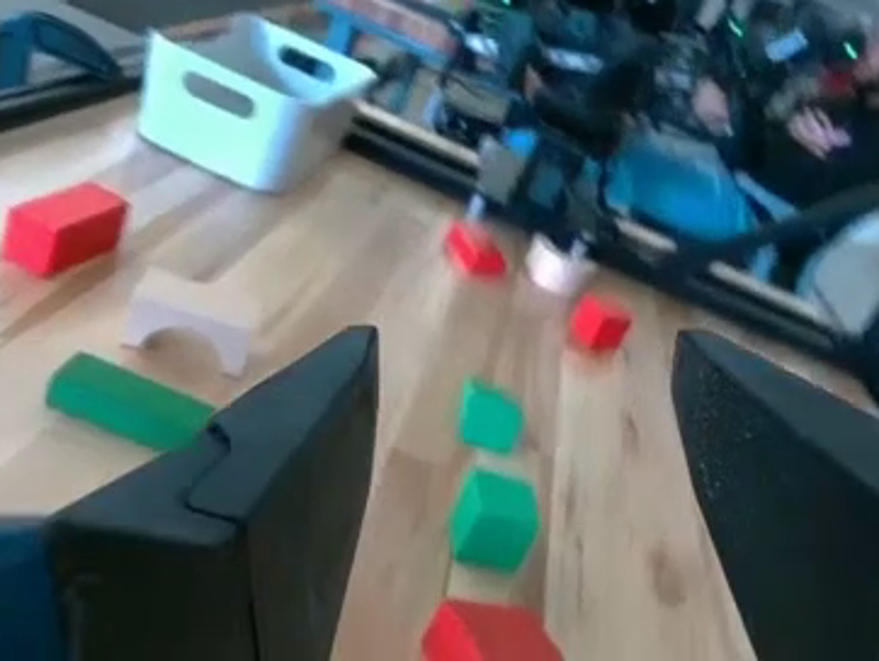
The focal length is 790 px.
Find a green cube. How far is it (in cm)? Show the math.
Location: (494, 528)
Opposite edges: (481, 568), (507, 476)
Size in the image = √((507 - 481)² + (568 - 476)²) = 96 px
True size ≈ 4.1 cm
Distance from the camera = focal length × true size / size in the image = 790 × 4.1 / 96 = 33.7 cm
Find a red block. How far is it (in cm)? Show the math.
Location: (61, 224)
Opposite edges: (53, 195), (76, 262)
Size in the image = √((76 - 53)² + (262 - 195)²) = 71 px
True size ≈ 3.7 cm
Distance from the camera = focal length × true size / size in the image = 790 × 3.7 / 71 = 41.2 cm
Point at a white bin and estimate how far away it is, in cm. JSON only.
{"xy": [251, 93], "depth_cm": 57.1}
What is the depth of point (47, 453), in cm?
31.1
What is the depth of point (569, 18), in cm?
59.3
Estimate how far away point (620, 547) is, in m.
0.40
